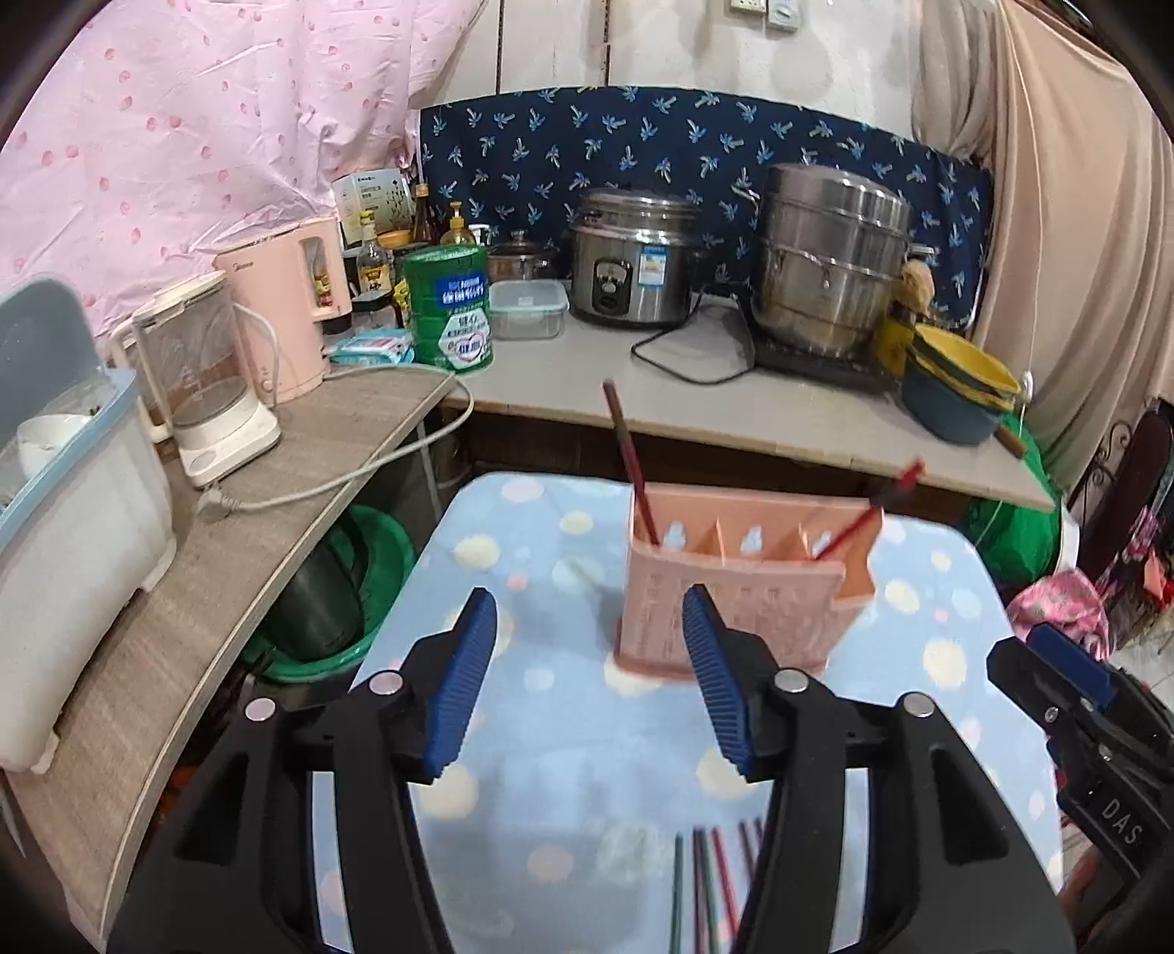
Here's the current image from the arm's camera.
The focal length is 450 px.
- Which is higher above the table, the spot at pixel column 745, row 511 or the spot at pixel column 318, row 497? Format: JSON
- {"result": "spot at pixel column 745, row 511"}
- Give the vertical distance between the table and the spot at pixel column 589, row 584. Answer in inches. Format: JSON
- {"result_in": 0.0}
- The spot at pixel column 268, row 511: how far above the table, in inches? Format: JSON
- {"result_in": 2.9}
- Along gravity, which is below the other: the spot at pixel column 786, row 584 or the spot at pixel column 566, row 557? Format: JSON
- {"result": "spot at pixel column 566, row 557"}
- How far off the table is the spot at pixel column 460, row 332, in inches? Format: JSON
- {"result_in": 4.7}
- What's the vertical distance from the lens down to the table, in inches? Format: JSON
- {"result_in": 13.3}
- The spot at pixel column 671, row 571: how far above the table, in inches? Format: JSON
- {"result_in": 5.2}
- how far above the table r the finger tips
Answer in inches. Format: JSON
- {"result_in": 9.0}
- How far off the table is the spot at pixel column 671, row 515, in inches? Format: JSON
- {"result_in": 4.9}
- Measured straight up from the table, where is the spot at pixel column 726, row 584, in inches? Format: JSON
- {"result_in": 5.0}
